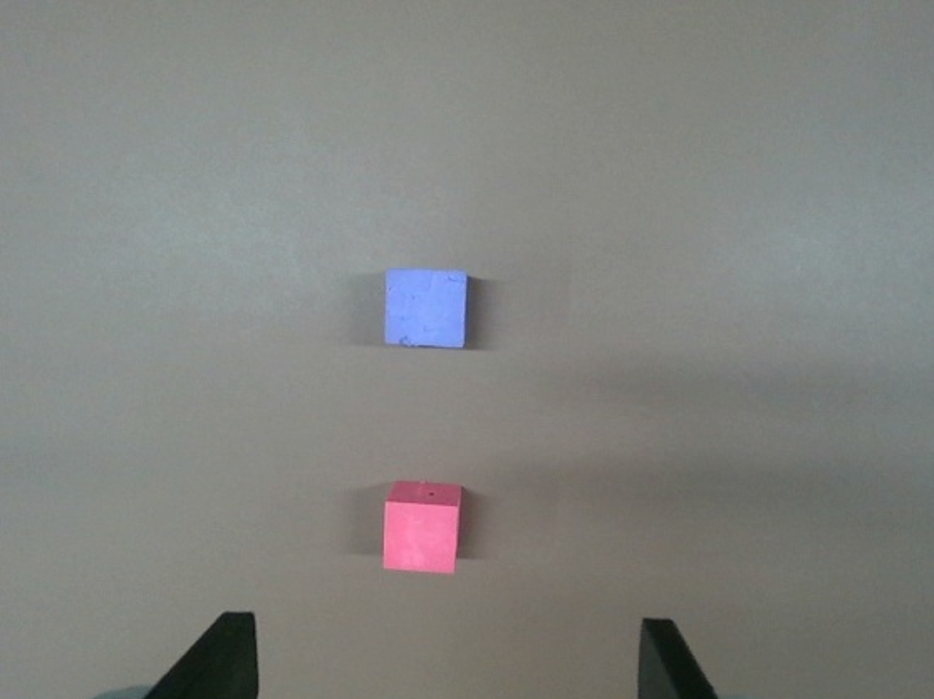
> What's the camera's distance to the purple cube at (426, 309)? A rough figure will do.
51 centimeters
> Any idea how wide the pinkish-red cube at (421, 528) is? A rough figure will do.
6 centimeters
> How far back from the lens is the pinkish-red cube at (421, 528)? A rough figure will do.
54 centimeters
